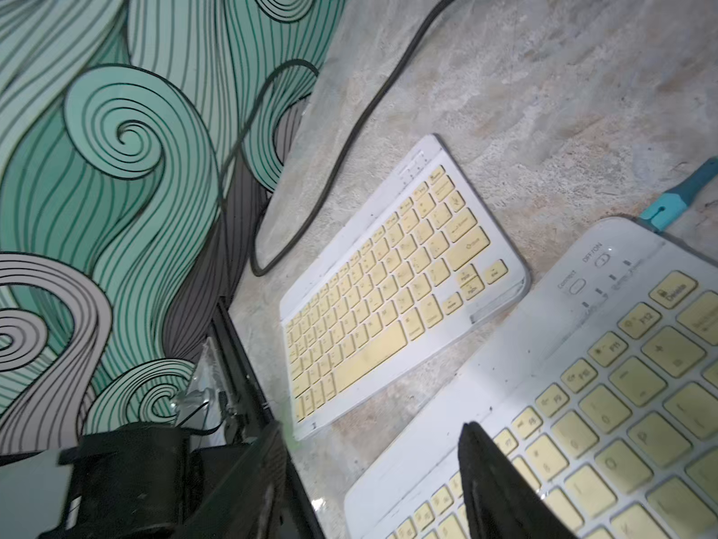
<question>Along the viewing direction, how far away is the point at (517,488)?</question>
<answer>6.6 centimetres.</answer>
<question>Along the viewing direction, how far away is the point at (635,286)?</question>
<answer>13.2 centimetres.</answer>
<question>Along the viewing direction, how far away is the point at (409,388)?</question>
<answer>21.0 centimetres.</answer>
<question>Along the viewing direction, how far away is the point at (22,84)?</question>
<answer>34.2 centimetres.</answer>
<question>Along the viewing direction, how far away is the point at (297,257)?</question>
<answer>37.2 centimetres.</answer>
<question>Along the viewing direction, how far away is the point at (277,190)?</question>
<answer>46.3 centimetres.</answer>
